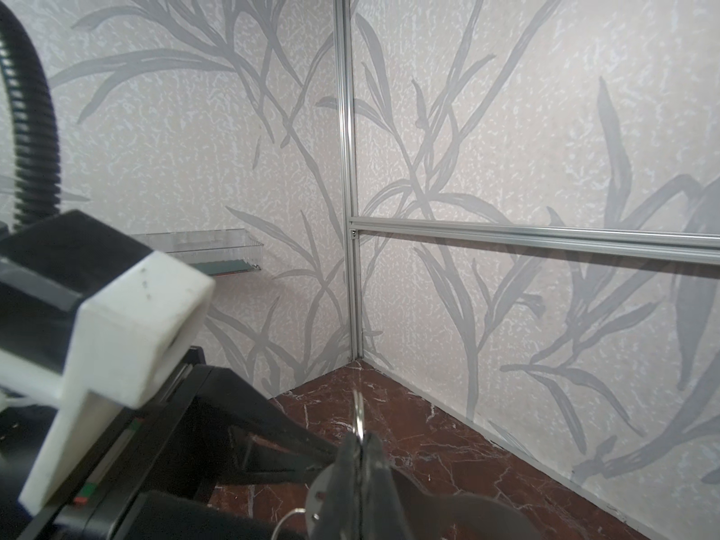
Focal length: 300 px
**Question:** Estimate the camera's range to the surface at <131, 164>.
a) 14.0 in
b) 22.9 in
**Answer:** b

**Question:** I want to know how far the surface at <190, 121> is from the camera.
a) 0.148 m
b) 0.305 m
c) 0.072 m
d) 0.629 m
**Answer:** d

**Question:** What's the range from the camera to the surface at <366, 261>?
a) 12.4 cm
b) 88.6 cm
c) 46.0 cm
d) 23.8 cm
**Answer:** b

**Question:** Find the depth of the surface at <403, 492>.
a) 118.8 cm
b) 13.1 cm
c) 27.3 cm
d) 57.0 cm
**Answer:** b

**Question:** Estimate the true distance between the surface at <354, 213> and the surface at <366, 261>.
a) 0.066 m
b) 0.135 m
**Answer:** b

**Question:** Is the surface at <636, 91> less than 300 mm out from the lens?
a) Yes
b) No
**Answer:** b

